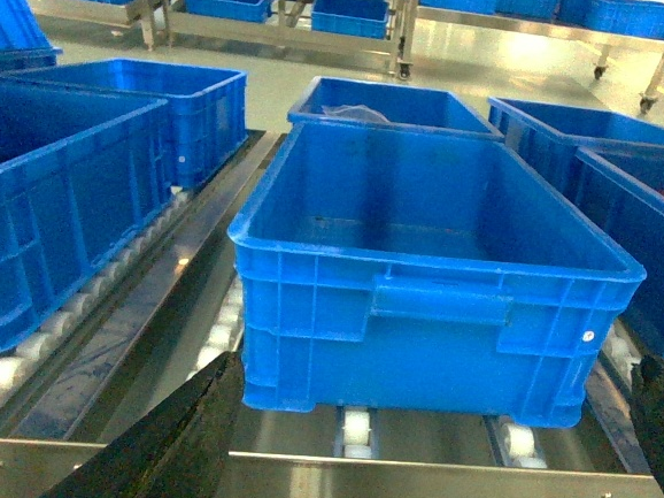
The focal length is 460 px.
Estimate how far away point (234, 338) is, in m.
0.46
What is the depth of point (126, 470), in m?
0.07
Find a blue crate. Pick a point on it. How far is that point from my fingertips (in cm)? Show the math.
Where the fingertips would meet: pixel (417, 341), depth ≈ 10.1 cm
Blue crate: pixel (419, 275), depth ≈ 33.4 cm
Ahead = object depth − fingertip depth = 33.4 − 10.1 = 23.3 cm
Right of the fingertips ≈ 2.2 cm
Down from the fingertips ≈ 0.5 cm
Straight-line distance = √(ahead² + right² + down²) = √(23.3² + 2.2² + 0.5²) = 23.4 cm
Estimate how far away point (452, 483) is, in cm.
34.4
